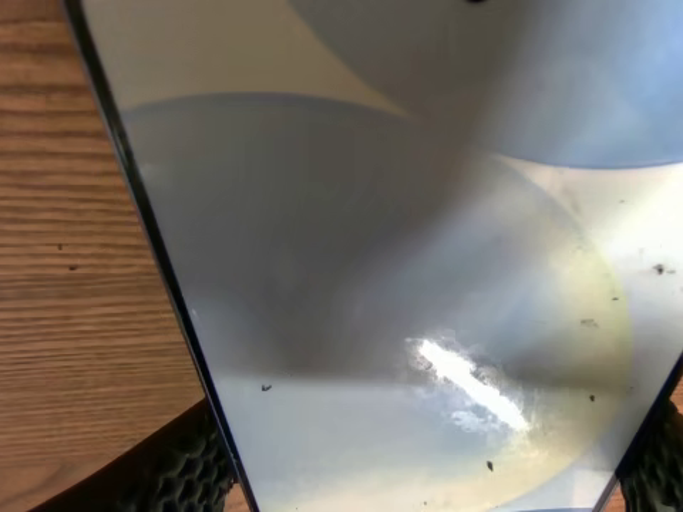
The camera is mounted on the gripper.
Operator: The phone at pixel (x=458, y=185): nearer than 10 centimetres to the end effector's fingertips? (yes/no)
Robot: yes
